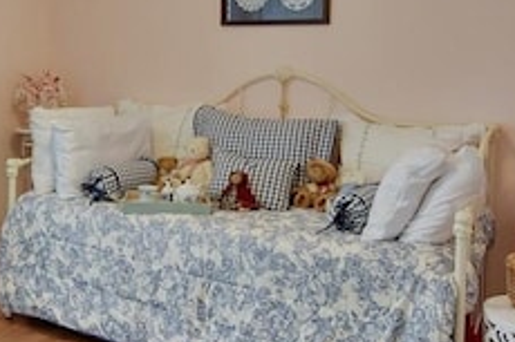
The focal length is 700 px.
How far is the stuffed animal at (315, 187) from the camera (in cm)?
321.3
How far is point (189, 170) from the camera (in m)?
3.461
